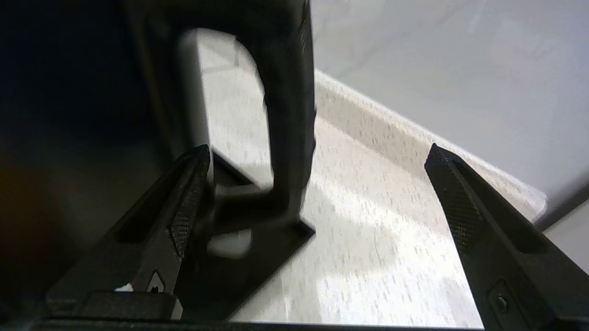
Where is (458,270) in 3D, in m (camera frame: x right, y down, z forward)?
(0.128, 0.083, 0.235)

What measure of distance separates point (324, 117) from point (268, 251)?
7.00 inches

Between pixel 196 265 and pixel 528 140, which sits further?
pixel 528 140

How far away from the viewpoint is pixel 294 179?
0.418ft

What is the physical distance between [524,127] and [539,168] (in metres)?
0.042

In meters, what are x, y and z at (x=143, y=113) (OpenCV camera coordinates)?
(-0.061, -0.021, 0.117)

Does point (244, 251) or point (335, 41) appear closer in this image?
point (244, 251)

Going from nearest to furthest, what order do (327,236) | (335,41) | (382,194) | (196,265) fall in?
(196,265), (327,236), (382,194), (335,41)

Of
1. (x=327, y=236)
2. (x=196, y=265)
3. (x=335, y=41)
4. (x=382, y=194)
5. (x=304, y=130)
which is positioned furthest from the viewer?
(x=335, y=41)

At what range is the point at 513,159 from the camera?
0.890 ft

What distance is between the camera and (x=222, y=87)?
37.4 cm

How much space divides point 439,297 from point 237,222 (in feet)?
0.528

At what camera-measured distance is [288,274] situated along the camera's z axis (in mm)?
210

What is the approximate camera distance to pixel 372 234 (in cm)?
24.5

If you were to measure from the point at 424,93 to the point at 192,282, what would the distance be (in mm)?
264

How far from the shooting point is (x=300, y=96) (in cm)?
9.9

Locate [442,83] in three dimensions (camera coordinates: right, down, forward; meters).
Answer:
(0.137, -0.078, 0.279)

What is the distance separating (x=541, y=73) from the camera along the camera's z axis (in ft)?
0.763

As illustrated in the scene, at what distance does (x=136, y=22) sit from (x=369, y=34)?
0.259 meters

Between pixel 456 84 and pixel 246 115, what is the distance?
0.707 ft

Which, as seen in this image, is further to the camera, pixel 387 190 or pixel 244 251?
pixel 387 190

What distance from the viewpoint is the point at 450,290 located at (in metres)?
0.222

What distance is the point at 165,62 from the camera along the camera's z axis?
10.3 centimetres
